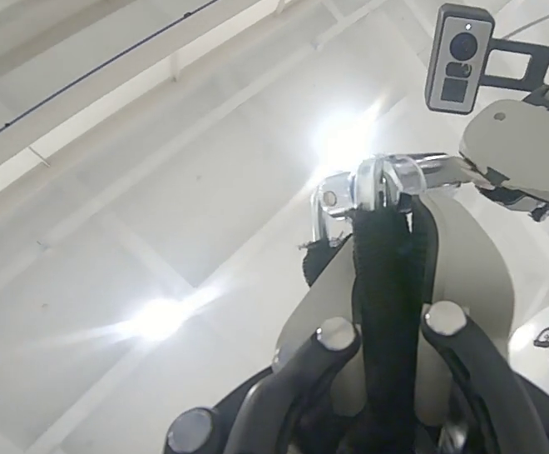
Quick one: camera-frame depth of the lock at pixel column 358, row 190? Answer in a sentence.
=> In camera coordinates, the lock at pixel column 358, row 190 has a depth of 11 centimetres.
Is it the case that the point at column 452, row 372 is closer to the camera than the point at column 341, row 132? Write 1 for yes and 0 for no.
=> 1
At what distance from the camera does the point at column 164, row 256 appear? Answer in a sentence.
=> Along the camera's viewing axis, the point at column 164, row 256 is 344 centimetres out.
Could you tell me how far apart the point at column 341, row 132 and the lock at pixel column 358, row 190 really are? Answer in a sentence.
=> Measured point to point, the point at column 341, row 132 and the lock at pixel column 358, row 190 are 368 centimetres apart.
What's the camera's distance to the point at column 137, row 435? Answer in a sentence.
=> The point at column 137, row 435 has a depth from the camera of 331 centimetres.
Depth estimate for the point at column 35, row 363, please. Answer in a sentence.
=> From the lens, the point at column 35, row 363 is about 338 centimetres away.
